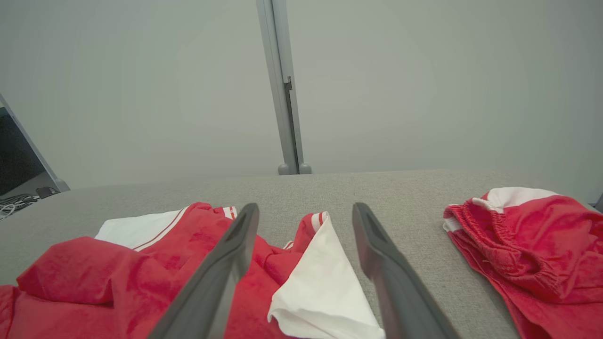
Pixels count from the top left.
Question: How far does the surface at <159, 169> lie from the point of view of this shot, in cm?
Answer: I'd estimate 86.5 cm.

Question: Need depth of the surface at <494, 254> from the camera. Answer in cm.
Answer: 19.0 cm or so.

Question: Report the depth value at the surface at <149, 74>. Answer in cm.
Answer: 68.1 cm, roughly.

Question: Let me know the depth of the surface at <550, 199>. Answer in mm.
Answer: It's about 244 mm away.

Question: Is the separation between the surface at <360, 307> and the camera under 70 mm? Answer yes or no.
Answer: no

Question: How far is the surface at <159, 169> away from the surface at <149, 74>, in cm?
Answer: Best guess: 33.4 cm.

